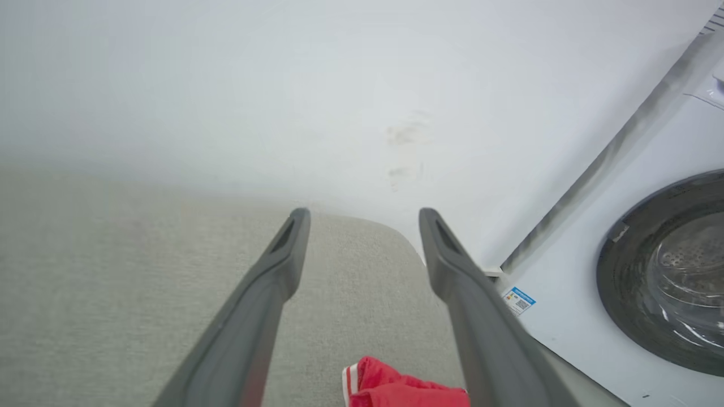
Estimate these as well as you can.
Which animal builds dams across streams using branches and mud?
The beaver builds dams from branches and mud.
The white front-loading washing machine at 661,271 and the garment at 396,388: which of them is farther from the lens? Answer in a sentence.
The white front-loading washing machine lies farther out.
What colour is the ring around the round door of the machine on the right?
The ring around the door is black.
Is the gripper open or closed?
The gripper is open.
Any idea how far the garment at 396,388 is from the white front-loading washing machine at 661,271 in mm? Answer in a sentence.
It comes to 743 millimetres.
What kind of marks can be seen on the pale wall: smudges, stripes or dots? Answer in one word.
Smudges
